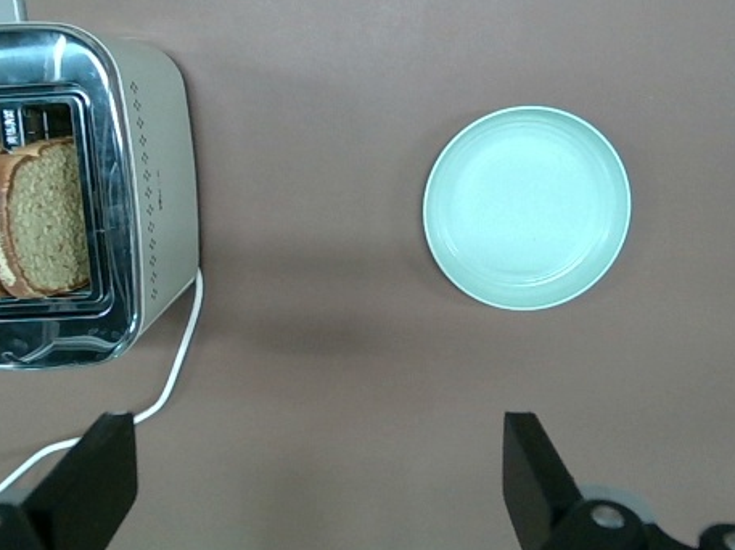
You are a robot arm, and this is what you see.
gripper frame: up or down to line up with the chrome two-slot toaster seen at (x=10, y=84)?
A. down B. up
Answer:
B
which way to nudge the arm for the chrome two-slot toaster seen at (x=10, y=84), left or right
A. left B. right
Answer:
A
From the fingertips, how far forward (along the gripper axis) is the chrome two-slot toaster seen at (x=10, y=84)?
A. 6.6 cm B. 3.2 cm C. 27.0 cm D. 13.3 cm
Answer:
C
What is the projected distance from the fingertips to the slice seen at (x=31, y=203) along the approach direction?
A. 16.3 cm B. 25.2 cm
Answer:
B
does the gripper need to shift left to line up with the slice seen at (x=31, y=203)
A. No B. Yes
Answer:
B
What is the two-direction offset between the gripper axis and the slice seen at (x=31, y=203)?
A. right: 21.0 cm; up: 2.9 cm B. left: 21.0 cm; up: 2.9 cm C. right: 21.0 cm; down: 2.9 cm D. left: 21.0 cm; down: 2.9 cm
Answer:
B
